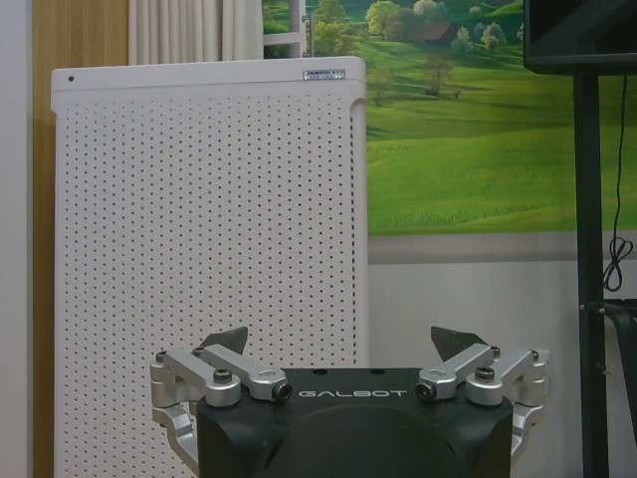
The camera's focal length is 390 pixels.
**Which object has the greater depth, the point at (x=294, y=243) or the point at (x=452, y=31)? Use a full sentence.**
Between the point at (x=294, y=243) and the point at (x=452, y=31), the more distant from the lens is the point at (x=452, y=31).

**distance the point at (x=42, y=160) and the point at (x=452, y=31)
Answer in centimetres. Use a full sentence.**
A straight line from the point at (x=42, y=160) to the point at (x=452, y=31) would be 112.1 centimetres long.

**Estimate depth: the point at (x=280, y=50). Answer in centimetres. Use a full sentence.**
In camera coordinates, the point at (x=280, y=50) has a depth of 119.3 centimetres.

